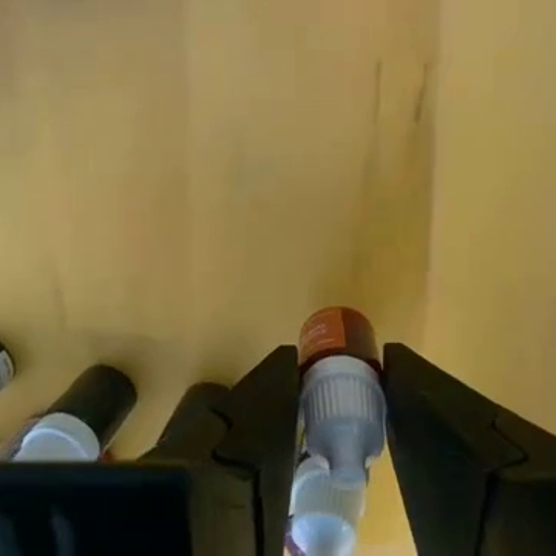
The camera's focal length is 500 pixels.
Question: To get my fingers lined up with the orange-brown bottle, which way and how far do I move sideways (inches)?
Answer: 0.1 inches left

